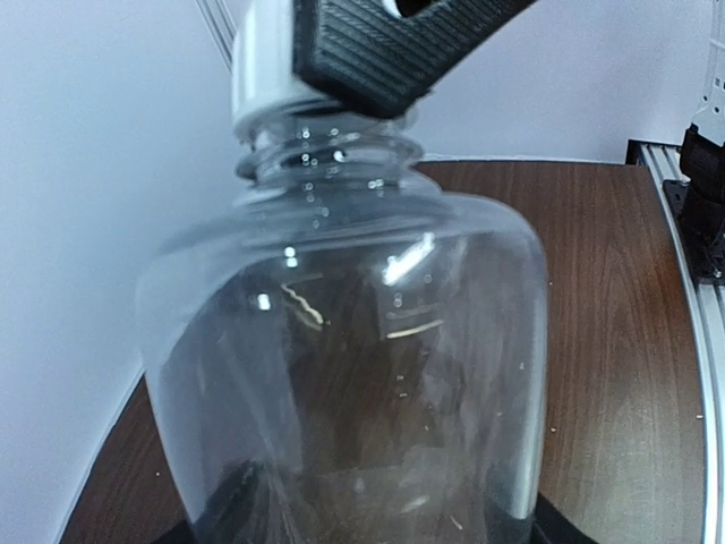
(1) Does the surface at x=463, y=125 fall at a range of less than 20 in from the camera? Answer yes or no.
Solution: No.
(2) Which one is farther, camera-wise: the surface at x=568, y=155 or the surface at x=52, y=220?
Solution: surface at x=568, y=155
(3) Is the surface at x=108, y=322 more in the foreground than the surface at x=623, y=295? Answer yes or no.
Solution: No.
